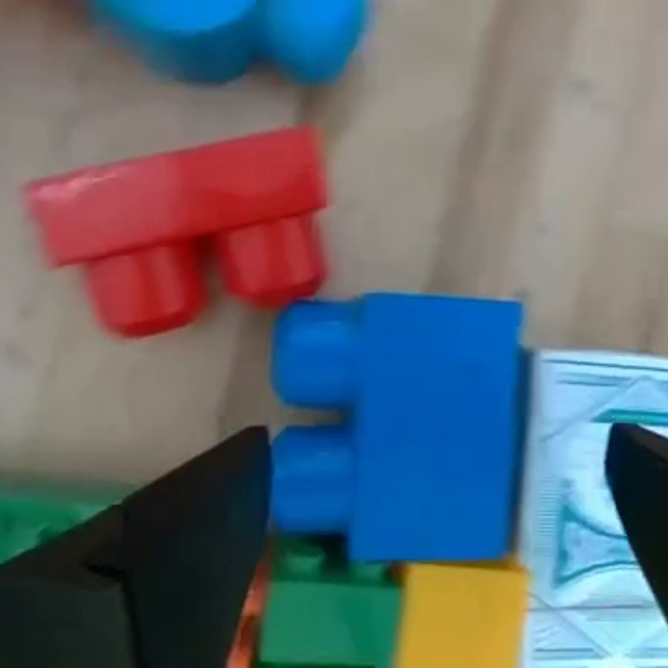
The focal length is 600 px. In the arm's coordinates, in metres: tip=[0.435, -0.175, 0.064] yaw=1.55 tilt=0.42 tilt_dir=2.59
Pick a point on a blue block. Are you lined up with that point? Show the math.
Blue block: at (403, 427)
Where the gripper would land: (385, 419)
Error right in the image ≈ 0.005 m
Error up in the image ≈ -0.002 m
Image right, in the arm's axes = (cos(yaw), sin(yaw)) = (cos(1.55), sin(1.55)) = (0.021, 1.000)
Image up, in the arm's axes = (-sin(yaw), cos(yaw)) = (-1.000, 0.021)
Move = error right × image right + error up × image up = 0.005 × (0.021, 1.000) + (-0.002) × (-1.000, 0.021) = (0.002, 0.005) m
Goal = tip + move = (0.435, -0.175) + (0.002, 0.005) = (0.437, -0.170) m
Distance to move = √(0.002² + 0.005²) = 0.005 m
Lined up (within 0.02 m)? 0.005 < 0.02, so yes
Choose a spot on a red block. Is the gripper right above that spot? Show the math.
Red block: at (182, 219)
Where the gripper would land: (385, 419)
Error right in the image ≈ -0.049 m
Error up in the image ≈ 0.048 m
Image right, in the arm's axes = (cos(yaw), sin(yaw)) = (cos(1.55), sin(1.55)) = (0.021, 1.000)
Image up, in the arm's axes = (-sin(yaw), cos(yaw)) = (-1.000, 0.021)
Move = error right × image right + error up × image up = -0.049 × (0.021, 1.000) + 0.048 × (-1.000, 0.021) = (-0.049, -0.048) m
Goal = tip + move = (0.435, -0.175) + (-0.049, -0.048) = (0.386, -0.223) m
Distance to move = √((-0.049)² + (-0.048)²) = 0.069 m
Lined up (within 0.02 m)? 0.069 ≥ 0.02, so no
